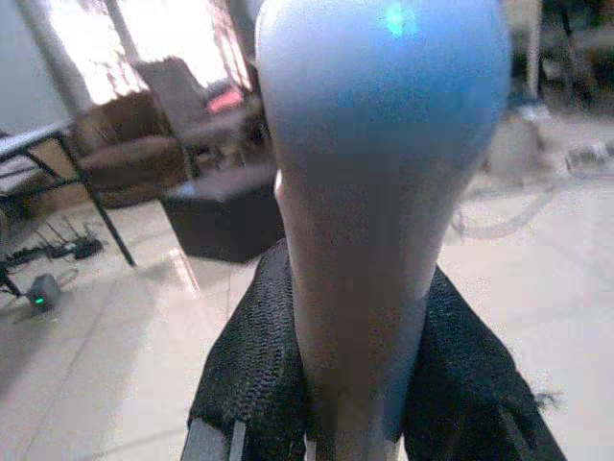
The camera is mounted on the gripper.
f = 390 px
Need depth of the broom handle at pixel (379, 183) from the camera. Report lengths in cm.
6 cm

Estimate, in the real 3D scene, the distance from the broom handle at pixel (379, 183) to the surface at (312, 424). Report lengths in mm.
40 mm

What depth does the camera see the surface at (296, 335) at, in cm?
6 cm

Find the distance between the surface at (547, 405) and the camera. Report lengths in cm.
79 cm

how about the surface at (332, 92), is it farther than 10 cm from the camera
No

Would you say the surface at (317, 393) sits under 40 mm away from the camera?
No

